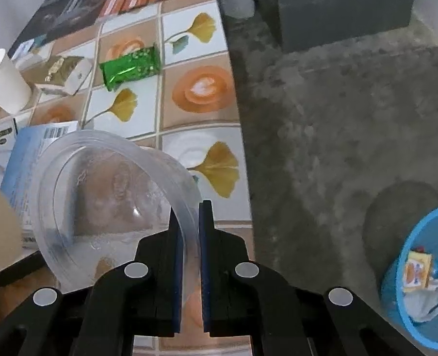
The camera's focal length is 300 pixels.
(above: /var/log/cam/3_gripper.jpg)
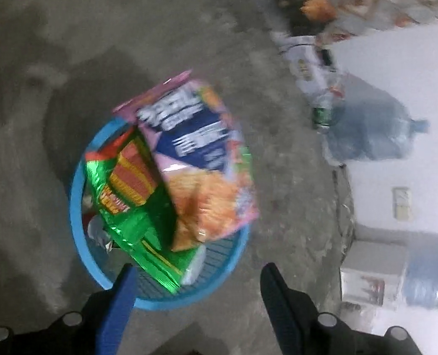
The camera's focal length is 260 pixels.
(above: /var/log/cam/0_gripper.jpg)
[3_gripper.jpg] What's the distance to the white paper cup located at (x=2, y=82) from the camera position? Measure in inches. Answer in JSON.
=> {"result_in": 12.5}
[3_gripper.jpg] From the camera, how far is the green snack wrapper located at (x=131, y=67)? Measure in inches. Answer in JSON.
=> {"result_in": 12.7}
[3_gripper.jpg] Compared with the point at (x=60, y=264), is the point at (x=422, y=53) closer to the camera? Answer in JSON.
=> {"result": false}
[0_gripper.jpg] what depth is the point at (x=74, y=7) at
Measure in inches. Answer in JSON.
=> {"result_in": 15.8}
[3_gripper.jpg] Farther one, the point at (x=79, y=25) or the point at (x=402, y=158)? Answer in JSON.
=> {"result": "point at (x=402, y=158)"}
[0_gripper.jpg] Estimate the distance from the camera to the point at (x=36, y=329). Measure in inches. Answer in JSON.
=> {"result_in": 12.7}
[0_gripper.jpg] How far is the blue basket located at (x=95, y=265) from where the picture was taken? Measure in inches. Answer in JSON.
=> {"result_in": 8.9}
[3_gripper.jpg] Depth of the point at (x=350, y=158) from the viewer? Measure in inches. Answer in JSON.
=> {"result_in": 28.9}
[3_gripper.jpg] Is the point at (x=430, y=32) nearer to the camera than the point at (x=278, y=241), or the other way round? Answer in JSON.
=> {"result": "point at (x=278, y=241)"}
